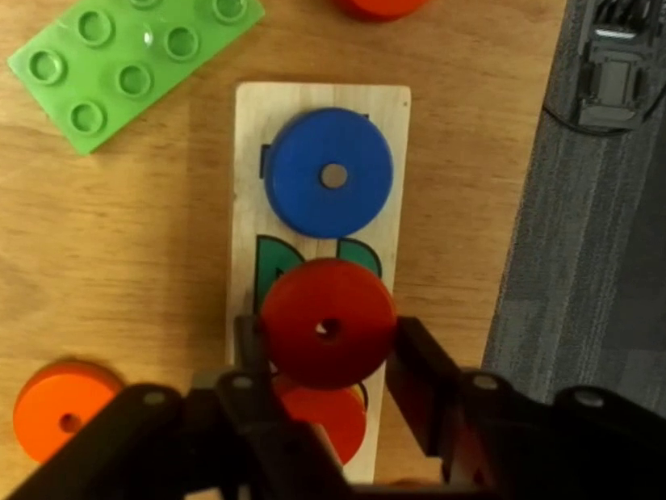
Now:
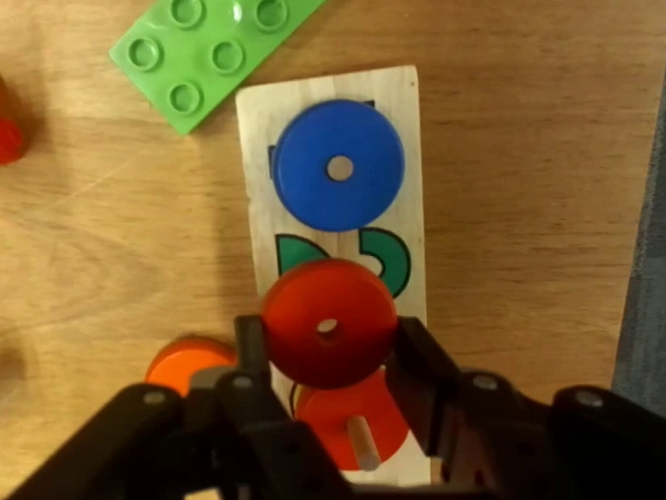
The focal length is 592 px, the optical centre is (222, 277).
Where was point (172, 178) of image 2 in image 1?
[64, 193]
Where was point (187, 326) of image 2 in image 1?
[68, 348]
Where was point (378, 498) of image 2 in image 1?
on the gripper
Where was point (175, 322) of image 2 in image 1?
[55, 343]
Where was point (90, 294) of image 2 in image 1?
out of view
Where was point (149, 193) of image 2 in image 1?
[38, 206]
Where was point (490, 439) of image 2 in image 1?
on the gripper
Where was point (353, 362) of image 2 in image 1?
moved
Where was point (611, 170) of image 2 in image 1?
[481, 231]
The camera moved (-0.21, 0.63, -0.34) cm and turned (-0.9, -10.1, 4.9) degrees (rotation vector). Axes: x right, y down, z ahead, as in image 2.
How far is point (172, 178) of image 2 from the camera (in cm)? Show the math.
Same point in image 1: (64, 193)
Lens distortion: small
With the camera's turn undone = (64, 193) rotated by (0.9, 10.1, -4.9) degrees = (165, 195)
Shift in y = 195 − 178 = 17 px
Pixels from centre = 195 − 277 = -82 px
Depth = (focal length × move down − pixels from centre × move ahead) / shift = (592 × 0.63 − (-82) × (-0.34)) / 17 = (372.96 − 27.88) / 17 = 345.08 / 17 = 20.3 cm
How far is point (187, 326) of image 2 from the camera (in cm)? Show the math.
Same point in image 1: (68, 348)
Lens distortion: small
With the camera's turn undone = (68, 348) rotated by (0.9, 10.1, -4.9) degrees = (182, 345)
Shift in y = 345 − 326 = 19 px
Pixels from centre = 345 − 277 = 68 px
Depth = (focal length × move down − pixels from centre × move ahead) / shift = (592 × 0.63 − 68 × (-0.34)) / 19 = (372.96 − (-23.12)) / 19 = 396.08 / 19 = 20.8 cm
